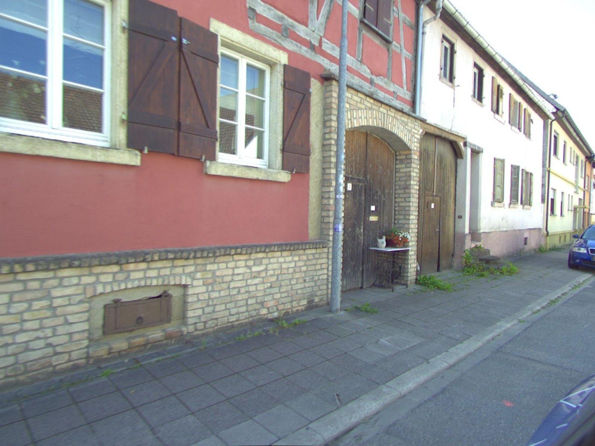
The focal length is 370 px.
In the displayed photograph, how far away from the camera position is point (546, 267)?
1154 cm

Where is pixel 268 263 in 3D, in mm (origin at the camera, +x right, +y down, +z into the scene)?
(-373, 496, 4681)

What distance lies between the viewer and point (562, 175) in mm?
21749

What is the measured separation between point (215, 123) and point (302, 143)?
1.45m

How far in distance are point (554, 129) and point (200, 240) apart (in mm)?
21128

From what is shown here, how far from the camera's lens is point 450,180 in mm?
10189

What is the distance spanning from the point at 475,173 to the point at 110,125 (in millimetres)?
10806

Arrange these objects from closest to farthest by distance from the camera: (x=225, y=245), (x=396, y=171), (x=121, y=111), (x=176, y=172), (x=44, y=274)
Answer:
1. (x=44, y=274)
2. (x=121, y=111)
3. (x=176, y=172)
4. (x=225, y=245)
5. (x=396, y=171)

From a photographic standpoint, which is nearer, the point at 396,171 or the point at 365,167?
the point at 365,167

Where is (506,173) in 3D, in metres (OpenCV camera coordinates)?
(7.12, -1.65, 13.07)

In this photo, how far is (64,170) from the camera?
301cm

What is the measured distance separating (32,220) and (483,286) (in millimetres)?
8144

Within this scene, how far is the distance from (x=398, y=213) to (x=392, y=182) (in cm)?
62

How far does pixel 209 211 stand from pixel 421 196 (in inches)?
242

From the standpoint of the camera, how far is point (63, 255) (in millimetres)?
3016

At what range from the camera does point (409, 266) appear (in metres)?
7.62

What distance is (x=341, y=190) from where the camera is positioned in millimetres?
5268

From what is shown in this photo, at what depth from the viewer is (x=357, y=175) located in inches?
268

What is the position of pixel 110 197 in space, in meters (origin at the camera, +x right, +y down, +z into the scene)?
(-1.72, -0.23, 3.29)

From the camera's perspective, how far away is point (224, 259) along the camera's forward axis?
13.7ft

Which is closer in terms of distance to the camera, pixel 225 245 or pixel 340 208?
pixel 225 245

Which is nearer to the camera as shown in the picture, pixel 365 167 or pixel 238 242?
pixel 238 242

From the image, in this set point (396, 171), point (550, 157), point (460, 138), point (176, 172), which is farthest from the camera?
point (550, 157)
